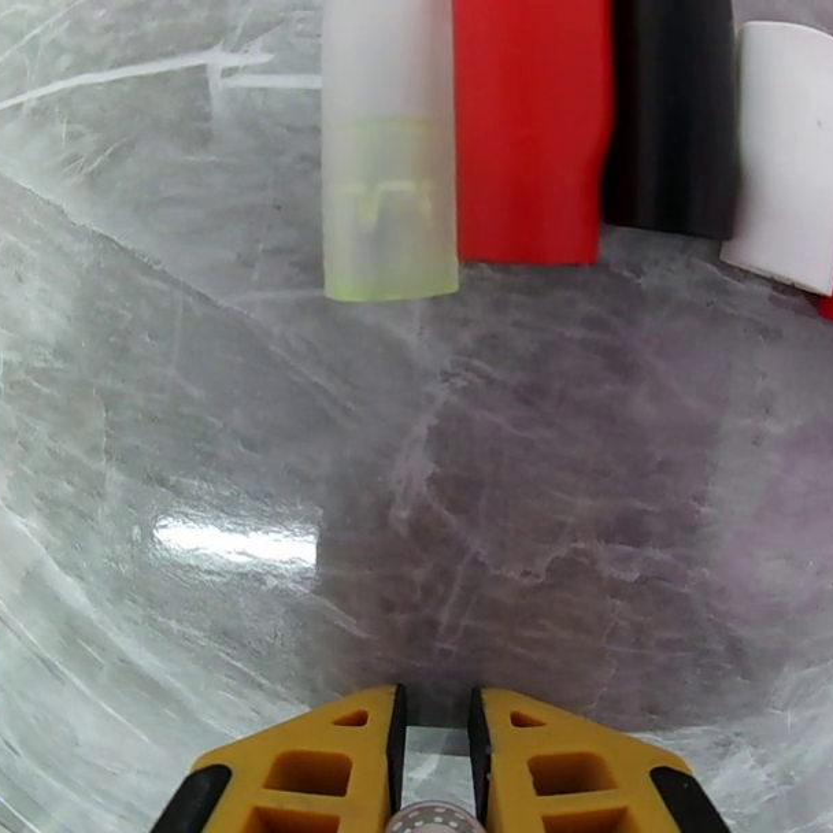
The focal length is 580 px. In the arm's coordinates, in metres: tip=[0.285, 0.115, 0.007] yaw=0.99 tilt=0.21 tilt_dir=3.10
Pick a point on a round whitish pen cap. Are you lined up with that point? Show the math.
Round whitish pen cap: pixel (389, 125)
Where the gripper would land: (451, 701)
Gap right in the image ≈ -0.006 m
Gap up in the image ≈ 0.087 m
Image right, in the arm's axes = (cos(yaw), sin(yaw)) = (cos(0.99), sin(0.99)) = (0.549, 0.836)
Image up, in the arm's axes = (-sin(yaw), cos(yaw)) = (-0.836, 0.549)
Move = gap right * image right + gap up * image up = -0.006 * (0.549, 0.836) + 0.087 * (-0.836, 0.549) = (-0.076, 0.043) m
New position = tip + move = (0.285, 0.115) + (-0.076, 0.043) = (0.209, 0.158) m
Distance to move = sqrt((-0.076)^2 + 0.043^2) = 0.087 m
Lined up (within 0.02 m)? 0.087 >= 0.02, so no
